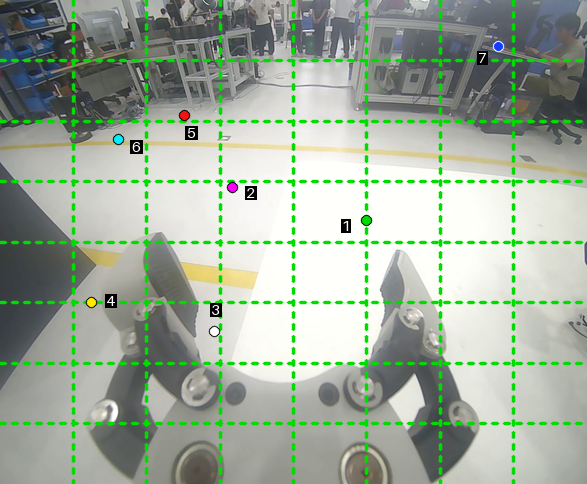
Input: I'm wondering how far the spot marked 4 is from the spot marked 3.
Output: 0.73 m
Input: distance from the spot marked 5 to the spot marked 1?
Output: 3.44 m
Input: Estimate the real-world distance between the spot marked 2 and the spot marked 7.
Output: 3.19 m
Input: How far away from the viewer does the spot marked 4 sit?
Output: 1.11 m
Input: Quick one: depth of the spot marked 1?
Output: 0.41 m
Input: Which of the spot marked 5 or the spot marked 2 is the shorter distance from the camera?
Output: The spot marked 2
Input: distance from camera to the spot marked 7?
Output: 2.03 m
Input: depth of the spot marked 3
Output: 0.96 m
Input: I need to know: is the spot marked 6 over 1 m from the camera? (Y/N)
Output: Y
